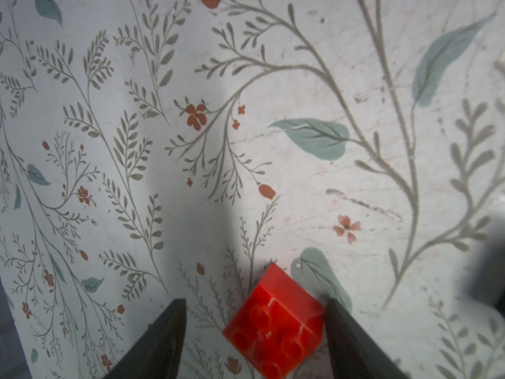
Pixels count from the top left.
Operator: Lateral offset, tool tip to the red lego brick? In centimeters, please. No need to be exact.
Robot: right 1
